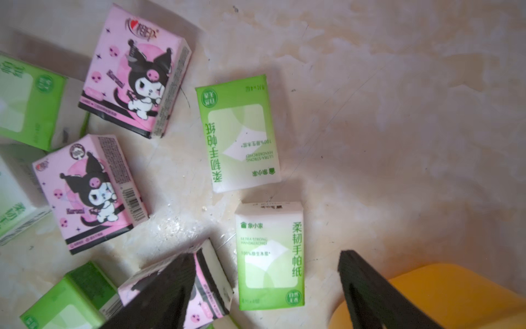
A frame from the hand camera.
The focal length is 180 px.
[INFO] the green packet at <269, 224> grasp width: 0.052 m
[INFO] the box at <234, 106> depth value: 0.131 m
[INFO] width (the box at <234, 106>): 0.050 m
